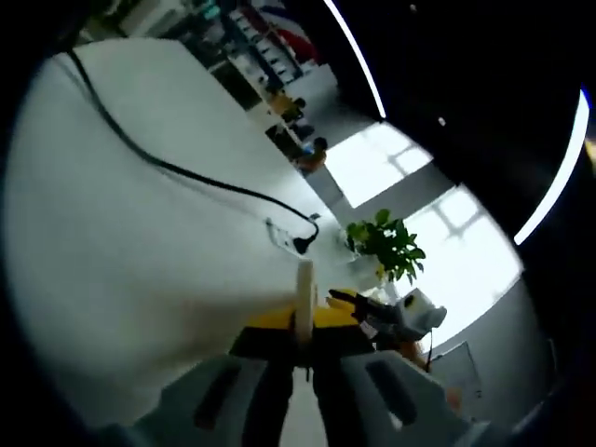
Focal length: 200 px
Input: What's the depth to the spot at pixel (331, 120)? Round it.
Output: 15 ft
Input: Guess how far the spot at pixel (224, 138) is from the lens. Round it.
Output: 1 ft
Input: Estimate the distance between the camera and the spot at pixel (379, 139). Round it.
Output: 12 ft
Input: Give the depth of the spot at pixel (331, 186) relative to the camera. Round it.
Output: 9 ft
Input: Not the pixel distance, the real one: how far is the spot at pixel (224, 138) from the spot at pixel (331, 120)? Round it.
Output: 16 ft
